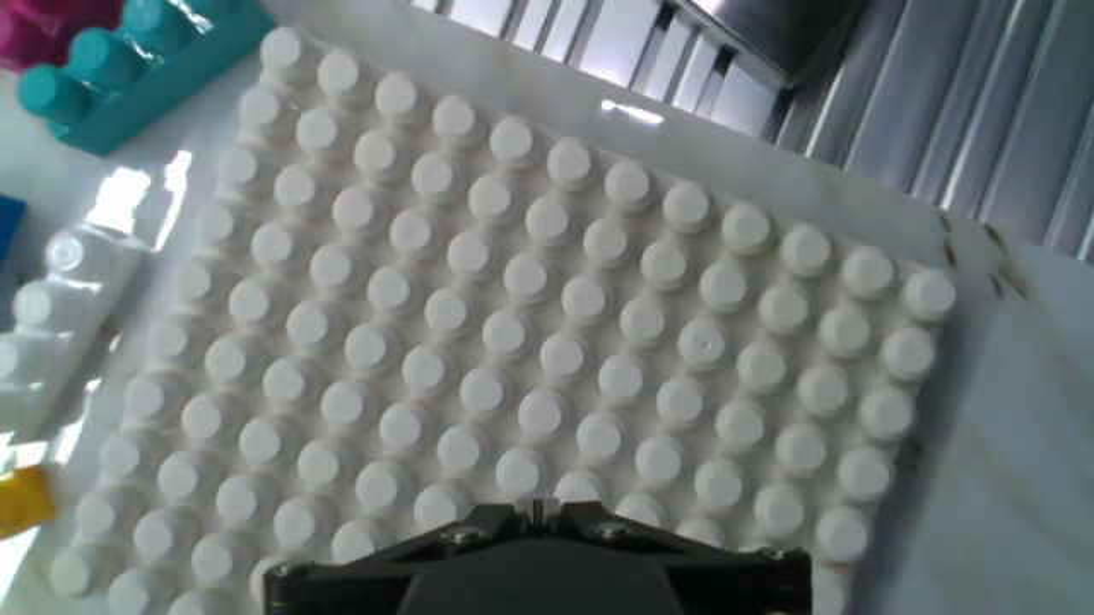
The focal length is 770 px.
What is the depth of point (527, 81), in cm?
43.8
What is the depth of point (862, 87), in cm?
43.8
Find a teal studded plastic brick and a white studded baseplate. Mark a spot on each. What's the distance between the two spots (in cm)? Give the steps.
Teal studded plastic brick: pixel (139, 67), depth ≈ 40.1 cm
White studded baseplate: pixel (499, 322), depth ≈ 39.4 cm
Offset in the image plane ≈ 22.8 cm
Depth offset = 40.1 − 39.4 = 0.7 cm
Total distance = √(offset in the image plane² + depth offset²) = √(22.8² + 0.7²) = 22.8 cm
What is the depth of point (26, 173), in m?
0.442
